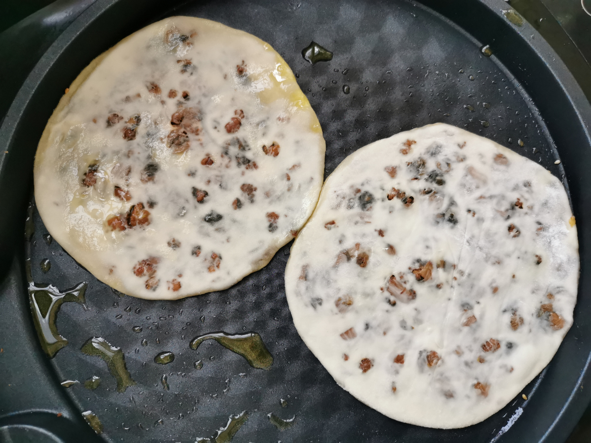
Compute the depth of the oil droplet seen at (241, 346) in camera coordinates. I need it in mm.
Answer: 228
Judge whether the uncooked dough pancake seen at (434, 275) lies more than 400 millimeters away from the camera. Reply YES or NO.
Answer: NO
How far away from the viewer does the spot at (311, 217) sit in mm?
Answer: 228
